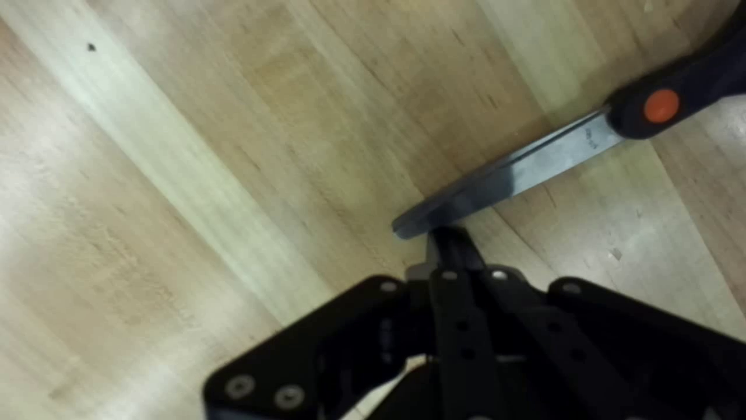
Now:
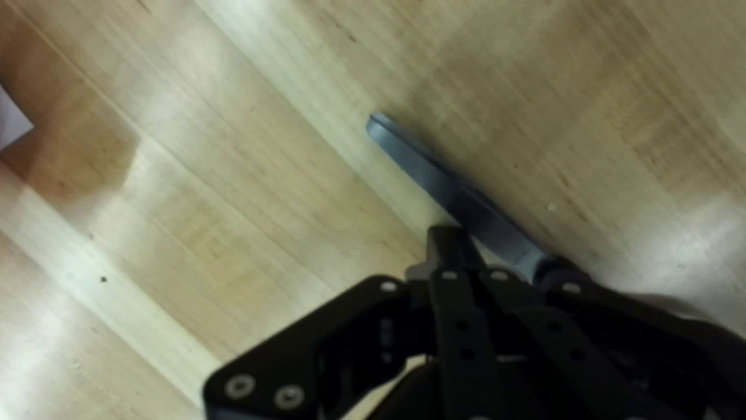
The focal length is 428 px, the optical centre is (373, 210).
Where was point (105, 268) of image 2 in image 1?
[97, 36]
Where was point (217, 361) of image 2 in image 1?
[229, 176]
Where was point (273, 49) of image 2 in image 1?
out of view
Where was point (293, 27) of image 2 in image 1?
out of view
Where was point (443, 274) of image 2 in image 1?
on the gripper
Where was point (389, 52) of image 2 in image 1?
out of view
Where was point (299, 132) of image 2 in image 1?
out of view
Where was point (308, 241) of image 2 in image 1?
[365, 25]
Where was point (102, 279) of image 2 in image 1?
[91, 51]
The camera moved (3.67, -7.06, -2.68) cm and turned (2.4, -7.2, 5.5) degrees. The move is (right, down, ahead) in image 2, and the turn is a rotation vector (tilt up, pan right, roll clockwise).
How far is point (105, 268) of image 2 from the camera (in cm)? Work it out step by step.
Match in image 1: (97, 36)
Lens distortion: small
With the camera's turn undone = (97, 36) rotated by (-2.4, 7.2, -5.5) degrees = (158, 90)
Shift in y = 90 - 268 = -178 px
Pixels from centre = 90 - 210 = -120 px
Depth = (focal length × move down - pixels from centre × move ahead) / shift = (428 × (-7.06) - (-120) × (-2.68)) / (-178) = (-3021.68 - 321.6) / (-178) = -3343.28 / (-178) = 18.8 cm
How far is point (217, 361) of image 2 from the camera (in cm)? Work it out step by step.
Match in image 1: (229, 176)
Lens distortion: small
With the camera's turn undone = (229, 176) rotated by (-2.4, 7.2, -5.5) degrees = (285, 206)
Shift in y = 206 - 361 = -155 px
Pixels from centre = 206 - 210 = -4 px
Depth = (focal length × move down - pixels from centre × move ahead) / shift = (428 × (-7.06) - (-4) × (-2.68)) / (-155) = (-3021.68 - 10.72) / (-155) = -3032.4 / (-155) = 19.6 cm
